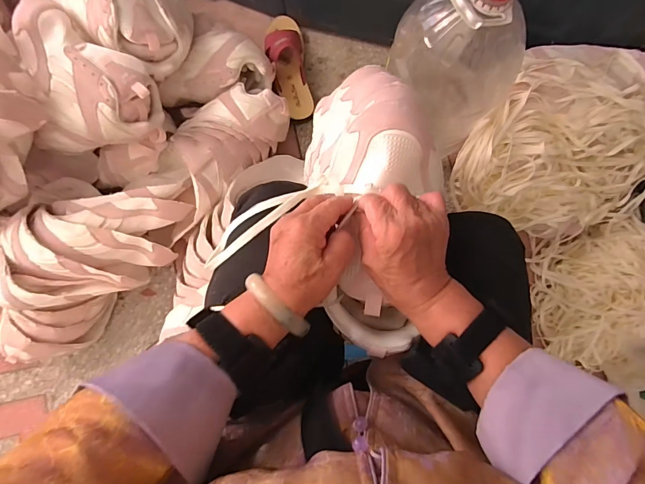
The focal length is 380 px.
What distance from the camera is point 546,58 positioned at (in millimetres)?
614

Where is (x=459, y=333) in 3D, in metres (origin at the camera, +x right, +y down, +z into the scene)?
(0.107, 0.071, 0.282)

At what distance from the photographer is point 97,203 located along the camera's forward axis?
0.659 metres

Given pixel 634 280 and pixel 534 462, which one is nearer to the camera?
pixel 534 462

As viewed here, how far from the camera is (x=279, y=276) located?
0.980ft

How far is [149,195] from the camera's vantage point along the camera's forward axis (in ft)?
2.147

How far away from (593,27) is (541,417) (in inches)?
27.66

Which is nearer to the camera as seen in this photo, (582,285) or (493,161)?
(493,161)

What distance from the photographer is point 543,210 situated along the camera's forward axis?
2.138 feet

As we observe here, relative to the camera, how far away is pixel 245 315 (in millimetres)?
288

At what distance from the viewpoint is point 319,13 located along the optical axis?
2.500ft

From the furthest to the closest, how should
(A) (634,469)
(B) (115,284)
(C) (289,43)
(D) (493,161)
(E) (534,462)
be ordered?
(C) (289,43) → (B) (115,284) → (D) (493,161) → (E) (534,462) → (A) (634,469)

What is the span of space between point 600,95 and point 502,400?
60.4 centimetres

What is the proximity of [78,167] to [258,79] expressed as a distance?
419mm

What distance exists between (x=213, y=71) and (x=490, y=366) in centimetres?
67.3

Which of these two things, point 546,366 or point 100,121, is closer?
point 546,366

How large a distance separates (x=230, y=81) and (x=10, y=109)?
1.054 feet

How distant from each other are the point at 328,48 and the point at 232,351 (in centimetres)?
75.6

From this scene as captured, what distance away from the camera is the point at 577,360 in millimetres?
745

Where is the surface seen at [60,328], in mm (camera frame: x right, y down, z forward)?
(-463, 155, 724)

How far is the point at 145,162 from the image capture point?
736 millimetres

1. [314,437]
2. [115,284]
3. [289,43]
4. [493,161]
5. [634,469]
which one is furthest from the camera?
[289,43]

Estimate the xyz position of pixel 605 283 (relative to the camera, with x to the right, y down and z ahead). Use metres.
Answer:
(0.578, 0.085, 0.710)
